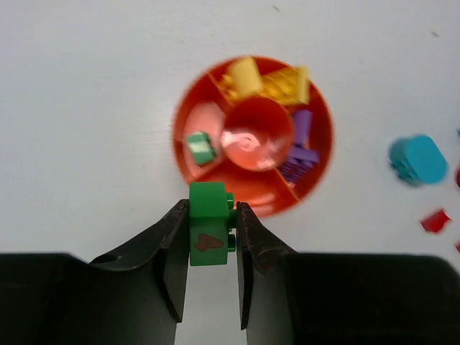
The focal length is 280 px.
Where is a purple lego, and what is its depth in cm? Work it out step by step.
Pixel: (302, 116)
Edges: (302, 110), (302, 145)
Size in pixels = 145 - 110 = 35 px
True size ~ 3.4 cm
Depth = focal length * true size / size in pixels = 280 * 3.4 / 35 = 27.2 cm
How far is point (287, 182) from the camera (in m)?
0.282
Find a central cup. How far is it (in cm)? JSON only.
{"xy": [257, 132], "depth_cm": 31.9}
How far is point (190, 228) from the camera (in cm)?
13.3
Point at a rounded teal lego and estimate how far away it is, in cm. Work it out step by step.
Pixel: (415, 157)
Edges: (402, 138), (432, 183)
Size in pixels = sqrt((432 - 402)**2 + (183 - 138)**2) = 54 px
True size ~ 6.3 cm
Depth = focal length * true size / size in pixels = 280 * 6.3 / 54 = 32.7 cm
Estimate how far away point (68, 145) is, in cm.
34.8
